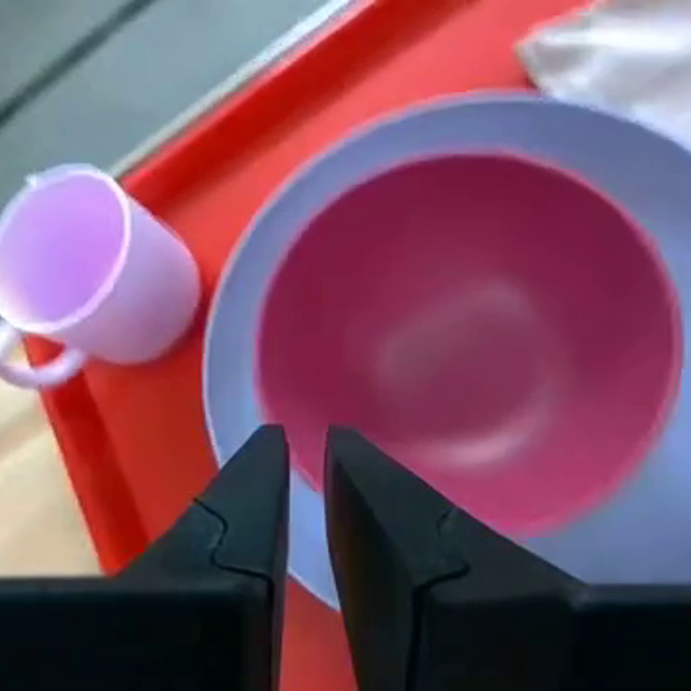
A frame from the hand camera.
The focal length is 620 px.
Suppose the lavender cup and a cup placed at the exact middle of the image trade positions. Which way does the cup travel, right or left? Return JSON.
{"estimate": "left"}

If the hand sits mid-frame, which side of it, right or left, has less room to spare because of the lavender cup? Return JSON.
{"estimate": "left"}

